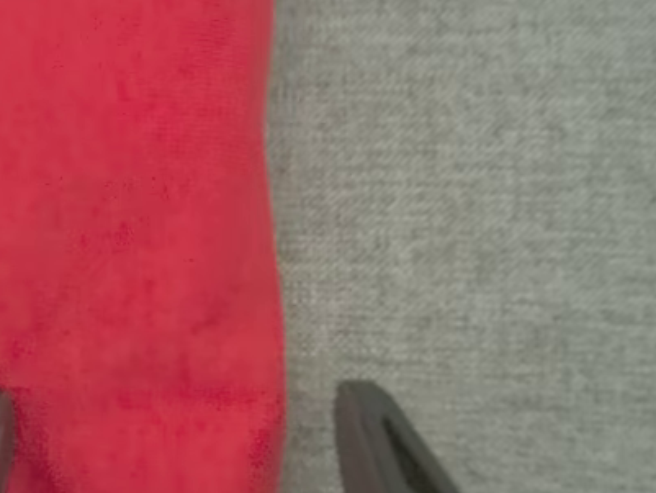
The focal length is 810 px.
**Question:** Who's farther from the camera here, the point at (x=221, y=405) or the point at (x=272, y=85)?
(A) the point at (x=221, y=405) (B) the point at (x=272, y=85)
**Answer:** (B)

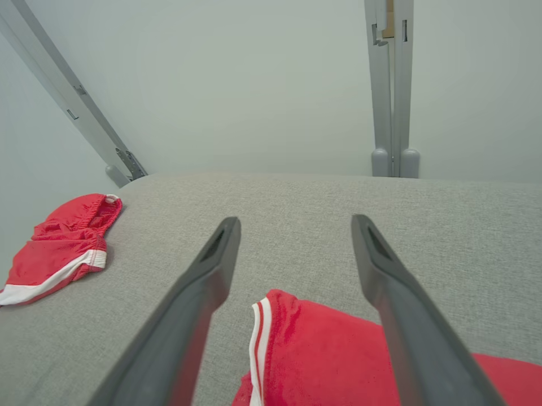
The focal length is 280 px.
**Question:** Who's farther from the camera here, the point at (x=527, y=101) or the point at (x=156, y=91)?
(A) the point at (x=156, y=91) (B) the point at (x=527, y=101)
**Answer:** (A)

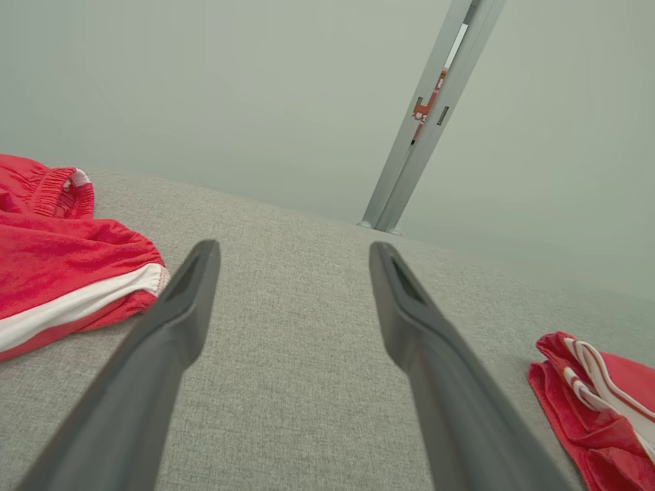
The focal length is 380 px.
**Question:** Who's farther from the camera here, the point at (x=587, y=351) or the point at (x=428, y=373)?
(A) the point at (x=587, y=351) (B) the point at (x=428, y=373)
**Answer:** (A)

